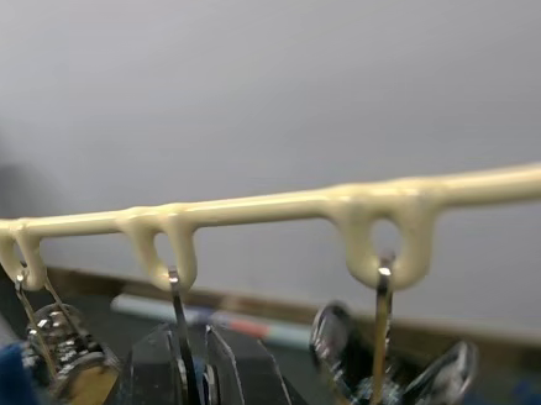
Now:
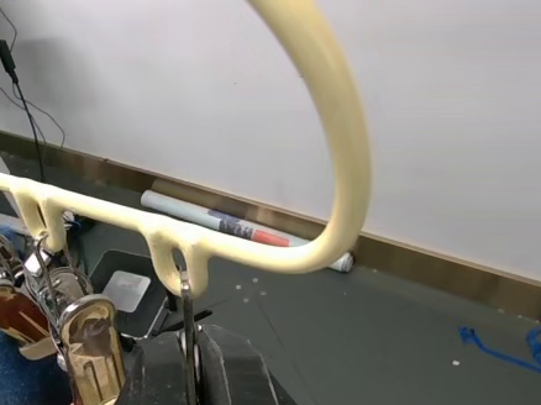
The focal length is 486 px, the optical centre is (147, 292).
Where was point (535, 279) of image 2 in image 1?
[508, 332]
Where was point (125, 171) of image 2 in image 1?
[94, 279]
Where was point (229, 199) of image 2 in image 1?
[199, 295]
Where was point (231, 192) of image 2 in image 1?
[202, 286]
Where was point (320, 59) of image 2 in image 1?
moved
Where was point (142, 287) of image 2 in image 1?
hidden
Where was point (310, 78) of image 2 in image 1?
moved
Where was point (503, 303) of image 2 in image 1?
[484, 359]
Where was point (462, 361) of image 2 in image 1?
out of view
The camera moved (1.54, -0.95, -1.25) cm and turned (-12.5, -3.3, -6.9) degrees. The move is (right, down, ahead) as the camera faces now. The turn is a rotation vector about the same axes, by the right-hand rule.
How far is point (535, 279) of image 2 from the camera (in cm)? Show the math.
Match in image 1: (508, 332)
Lens distortion: too large to triangulate
Estimated depth ≈ 85.7 cm
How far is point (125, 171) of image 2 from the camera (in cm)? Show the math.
Match in image 1: (94, 279)
Lens distortion: small
Corrected for the turn = (94, 279) rotated by (12.5, 3.3, 6.9) degrees = (130, 166)
Parallax in x = 130 − 125 = 5 px, too small to triangulate
Estimated depth ≈ 134.0 cm
